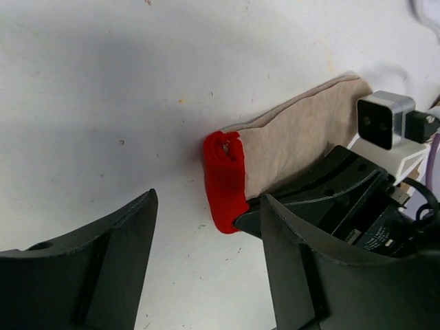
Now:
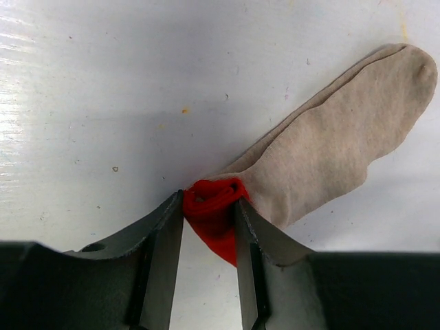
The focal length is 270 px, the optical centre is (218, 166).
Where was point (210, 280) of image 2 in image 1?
[181, 257]
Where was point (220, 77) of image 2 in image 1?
[208, 78]
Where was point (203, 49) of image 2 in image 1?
[199, 56]
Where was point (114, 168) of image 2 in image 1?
[121, 141]
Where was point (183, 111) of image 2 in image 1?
[180, 100]
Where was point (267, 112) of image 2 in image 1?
[238, 110]
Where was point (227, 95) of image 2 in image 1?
[212, 93]
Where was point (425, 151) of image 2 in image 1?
hidden
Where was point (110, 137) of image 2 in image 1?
[122, 114]
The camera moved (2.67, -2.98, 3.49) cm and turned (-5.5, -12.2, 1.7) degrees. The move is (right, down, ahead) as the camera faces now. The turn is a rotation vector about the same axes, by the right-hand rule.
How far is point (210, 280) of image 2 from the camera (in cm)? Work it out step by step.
Match in image 1: (181, 257)
Lens distortion: small
Corrected for the turn = (181, 257) rotated by (5.5, 12.2, -1.7) degrees = (241, 229)
Parallax in y = 229 - 280 = -51 px
Pixels from centre = 229 - 166 = 63 px
Depth = (focal length * move down - pixels from centre * move ahead) / parallax = (270 * (-2.98) - 63 * 3.49) / (-51) = (-804.6 - 219.87) / (-51) = -1024.47 / (-51) = 20.1 cm
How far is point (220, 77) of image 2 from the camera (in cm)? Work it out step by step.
Match in image 1: (208, 78)
Lens distortion: small
Corrected for the turn = (208, 78) rotated by (5.5, 12.2, -1.7) degrees = (264, 46)
Parallax in x = 264 - 220 = 44 px
Pixels from centre = 264 - 218 = 46 px
Depth = (focal length * move right - pixels from centre * move ahead) / parallax = (270 * 2.67 - 46 * 3.49) / 44 = (720.9 - 160.54) / 44 = 560.36 / 44 = 12.7 cm
